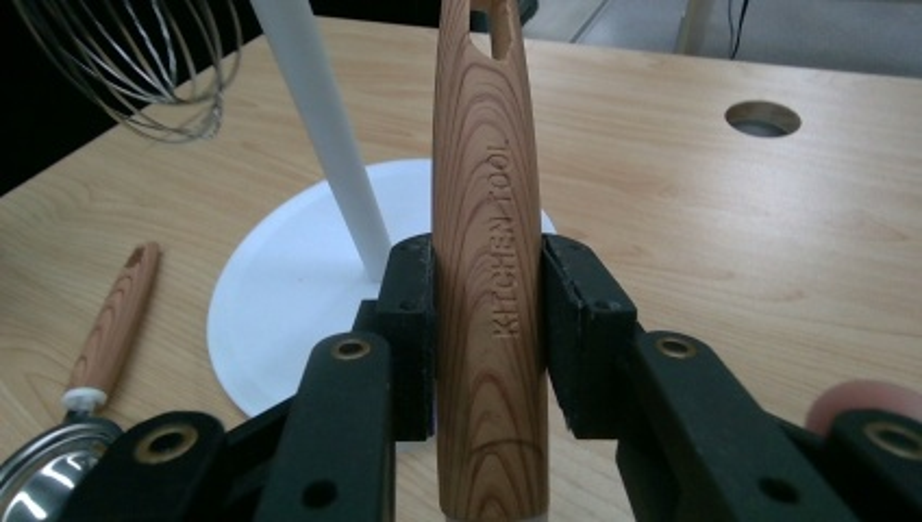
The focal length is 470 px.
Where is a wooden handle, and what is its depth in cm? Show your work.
Pixel: (490, 431)
Edges: (438, 261), (538, 258)
Size in the image = sqrt((538 - 438)^2 + (261 - 258)^2) = 100 px
True size: about 2.0 cm
Depth = focal length * true size / size in the image = 470 * 2.0 / 100 = 9.4 cm
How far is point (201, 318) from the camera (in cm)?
28.6
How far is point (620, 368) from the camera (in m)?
0.076
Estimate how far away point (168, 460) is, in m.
0.053
